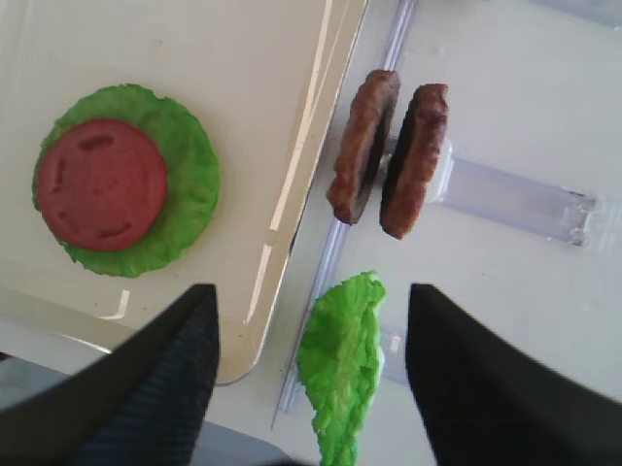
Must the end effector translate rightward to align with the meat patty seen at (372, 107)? Yes.
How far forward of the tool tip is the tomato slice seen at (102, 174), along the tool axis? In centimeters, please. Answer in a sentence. Along the tool axis, the tomato slice seen at (102, 174) sits beyond the tool tip by 18.8 centimeters.
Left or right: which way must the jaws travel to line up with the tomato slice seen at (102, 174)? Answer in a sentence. For alignment with the tomato slice seen at (102, 174), the direction of travel is left.
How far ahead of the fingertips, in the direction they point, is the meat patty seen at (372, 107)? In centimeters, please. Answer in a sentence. Only counting the approach direction, the meat patty seen at (372, 107) is forward of the fingertip plane by 13.6 centimeters.
